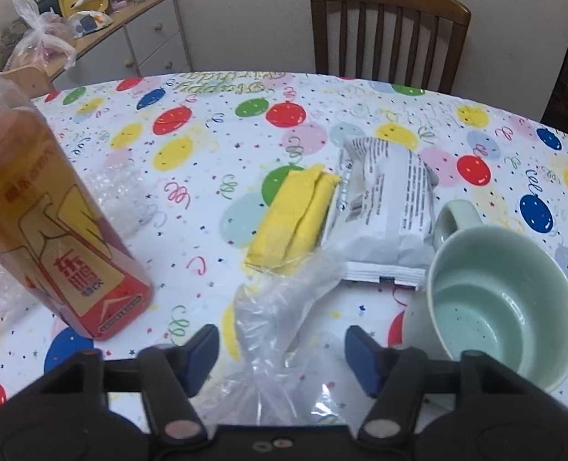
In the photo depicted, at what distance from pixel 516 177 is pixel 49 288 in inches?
15.21

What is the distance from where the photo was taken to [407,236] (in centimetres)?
19.3

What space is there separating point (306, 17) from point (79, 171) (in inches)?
34.58

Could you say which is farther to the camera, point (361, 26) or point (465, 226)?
point (361, 26)

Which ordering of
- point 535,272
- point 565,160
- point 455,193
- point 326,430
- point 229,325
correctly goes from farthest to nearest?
point 565,160 → point 455,193 → point 229,325 → point 535,272 → point 326,430

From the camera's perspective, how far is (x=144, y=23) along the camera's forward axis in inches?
29.75

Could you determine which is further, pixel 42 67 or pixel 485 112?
pixel 42 67

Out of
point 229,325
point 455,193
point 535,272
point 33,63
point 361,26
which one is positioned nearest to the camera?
point 535,272

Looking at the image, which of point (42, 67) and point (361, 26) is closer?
point (42, 67)

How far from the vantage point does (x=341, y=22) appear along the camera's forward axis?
87.7 cm

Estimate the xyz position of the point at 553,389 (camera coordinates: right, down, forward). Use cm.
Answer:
(11.5, 6.5, 9.7)

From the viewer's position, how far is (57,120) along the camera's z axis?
409mm

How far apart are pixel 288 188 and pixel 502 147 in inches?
9.55

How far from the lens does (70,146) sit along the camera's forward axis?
1.175 feet

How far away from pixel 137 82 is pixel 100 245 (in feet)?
1.234

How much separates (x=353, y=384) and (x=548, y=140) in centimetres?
37.8

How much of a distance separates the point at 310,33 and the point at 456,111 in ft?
2.566

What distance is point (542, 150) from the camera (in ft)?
0.985

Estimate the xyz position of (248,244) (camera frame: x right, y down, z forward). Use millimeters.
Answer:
(-25, 10, 245)

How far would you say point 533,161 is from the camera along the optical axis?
288mm

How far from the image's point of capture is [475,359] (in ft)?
0.255

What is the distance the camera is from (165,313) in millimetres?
216

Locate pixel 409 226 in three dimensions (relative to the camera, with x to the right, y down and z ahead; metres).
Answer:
(0.075, -0.003, 0.194)
